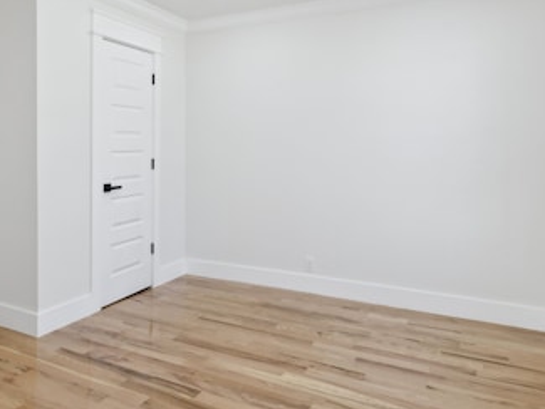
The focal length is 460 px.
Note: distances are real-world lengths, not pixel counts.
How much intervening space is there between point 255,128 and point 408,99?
1.43 m

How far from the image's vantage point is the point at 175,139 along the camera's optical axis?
4674 mm

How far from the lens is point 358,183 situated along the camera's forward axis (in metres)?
4.18

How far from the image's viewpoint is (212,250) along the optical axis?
15.9 ft

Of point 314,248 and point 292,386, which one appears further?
point 314,248

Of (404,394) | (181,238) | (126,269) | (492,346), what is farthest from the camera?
(181,238)

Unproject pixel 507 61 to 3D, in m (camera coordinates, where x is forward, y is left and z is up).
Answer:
(3.62, -1.78, 1.11)

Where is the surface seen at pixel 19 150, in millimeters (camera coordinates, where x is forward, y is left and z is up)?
(3175, 1856, 399)

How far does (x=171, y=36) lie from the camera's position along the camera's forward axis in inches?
177

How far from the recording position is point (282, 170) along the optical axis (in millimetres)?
4449

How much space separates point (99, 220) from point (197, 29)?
89.0 inches

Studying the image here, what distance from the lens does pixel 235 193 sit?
15.3 feet

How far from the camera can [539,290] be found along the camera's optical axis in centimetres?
373

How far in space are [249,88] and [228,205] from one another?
1.20 meters

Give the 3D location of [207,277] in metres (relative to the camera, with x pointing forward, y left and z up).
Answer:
(4.86, 0.70, -0.74)

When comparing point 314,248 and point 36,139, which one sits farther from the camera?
point 314,248

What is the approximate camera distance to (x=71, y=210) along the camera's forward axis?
11.3ft

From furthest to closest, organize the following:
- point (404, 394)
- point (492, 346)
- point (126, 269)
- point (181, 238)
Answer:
point (181, 238), point (126, 269), point (492, 346), point (404, 394)

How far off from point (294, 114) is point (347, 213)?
1.04 metres

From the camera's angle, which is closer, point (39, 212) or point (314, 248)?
point (39, 212)

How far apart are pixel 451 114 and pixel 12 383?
3606 millimetres

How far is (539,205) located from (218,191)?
2753mm

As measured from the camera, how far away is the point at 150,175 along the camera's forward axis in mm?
4350
